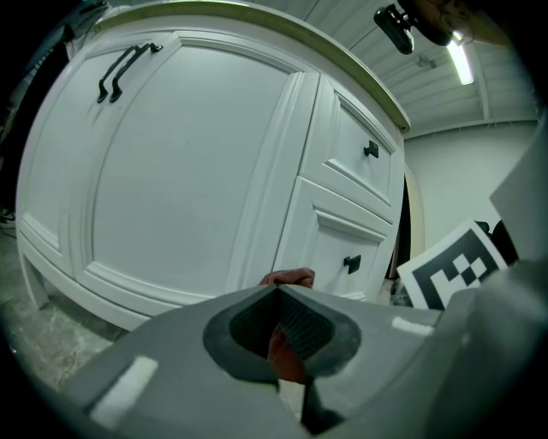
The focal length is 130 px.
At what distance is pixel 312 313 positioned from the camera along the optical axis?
0.07m

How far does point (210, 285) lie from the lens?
13.5 centimetres

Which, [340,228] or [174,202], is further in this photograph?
[340,228]

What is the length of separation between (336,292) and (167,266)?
10.53 inches

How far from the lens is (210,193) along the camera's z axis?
12.8cm

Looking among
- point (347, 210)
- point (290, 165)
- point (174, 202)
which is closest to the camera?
point (174, 202)

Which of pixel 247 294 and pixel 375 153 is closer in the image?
pixel 247 294

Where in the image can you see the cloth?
(112,13)

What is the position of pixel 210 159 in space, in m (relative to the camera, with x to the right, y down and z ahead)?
(-0.069, -0.065, 0.124)

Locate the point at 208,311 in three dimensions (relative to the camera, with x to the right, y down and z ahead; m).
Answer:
(-0.039, 0.055, 0.062)

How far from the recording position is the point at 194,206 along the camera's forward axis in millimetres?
124

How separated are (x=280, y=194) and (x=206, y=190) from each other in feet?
0.27

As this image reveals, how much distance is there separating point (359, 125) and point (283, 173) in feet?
0.70

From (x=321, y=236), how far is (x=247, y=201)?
115 mm

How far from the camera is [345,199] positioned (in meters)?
0.18

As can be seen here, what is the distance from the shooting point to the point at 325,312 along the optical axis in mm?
62

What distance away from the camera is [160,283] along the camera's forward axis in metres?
0.12

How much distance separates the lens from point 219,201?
5.20 inches
